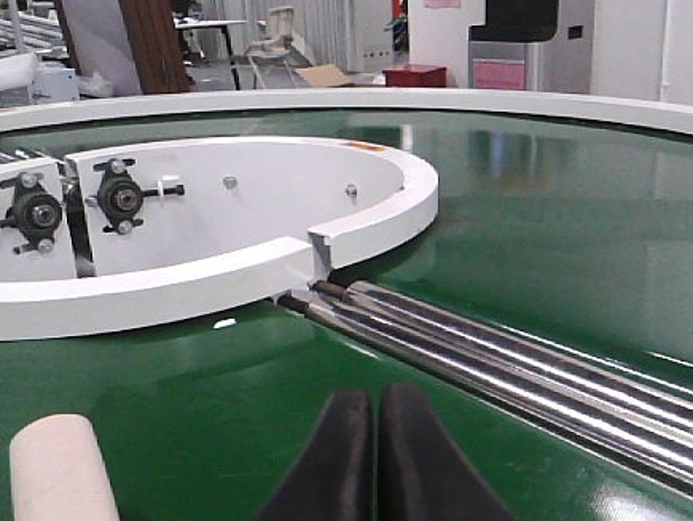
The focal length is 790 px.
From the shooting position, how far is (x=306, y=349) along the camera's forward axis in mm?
575

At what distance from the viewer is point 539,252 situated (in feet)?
2.483

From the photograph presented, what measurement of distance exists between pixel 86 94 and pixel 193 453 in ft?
6.097

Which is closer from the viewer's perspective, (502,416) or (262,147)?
(502,416)

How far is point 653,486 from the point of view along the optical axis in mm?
402

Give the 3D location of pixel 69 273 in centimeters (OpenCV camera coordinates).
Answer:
(-37.6, 1.7, 108.5)

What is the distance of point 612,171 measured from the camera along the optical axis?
1.040m

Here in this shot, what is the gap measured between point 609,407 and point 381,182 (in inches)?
21.63

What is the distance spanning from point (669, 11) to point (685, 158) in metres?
2.655

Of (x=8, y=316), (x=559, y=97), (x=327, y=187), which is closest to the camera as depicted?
(x=8, y=316)

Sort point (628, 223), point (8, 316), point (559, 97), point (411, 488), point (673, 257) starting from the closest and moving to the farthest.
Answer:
point (411, 488)
point (8, 316)
point (673, 257)
point (628, 223)
point (559, 97)

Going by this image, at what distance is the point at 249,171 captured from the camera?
1.138 m

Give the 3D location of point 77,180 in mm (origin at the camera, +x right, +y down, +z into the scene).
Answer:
(-361, -108, 1071)

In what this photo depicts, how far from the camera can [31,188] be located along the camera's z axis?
102.2 centimetres

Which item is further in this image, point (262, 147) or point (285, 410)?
point (262, 147)

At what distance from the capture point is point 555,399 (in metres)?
0.491

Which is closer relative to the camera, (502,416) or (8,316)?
(502,416)

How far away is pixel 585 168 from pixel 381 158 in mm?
292

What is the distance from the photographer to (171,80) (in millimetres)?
2076

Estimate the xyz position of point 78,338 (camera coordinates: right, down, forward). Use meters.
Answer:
(-0.202, 0.059, 0.604)

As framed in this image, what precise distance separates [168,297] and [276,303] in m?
0.095

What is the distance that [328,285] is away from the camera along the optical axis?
68.3cm

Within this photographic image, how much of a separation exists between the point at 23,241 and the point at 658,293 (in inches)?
30.41
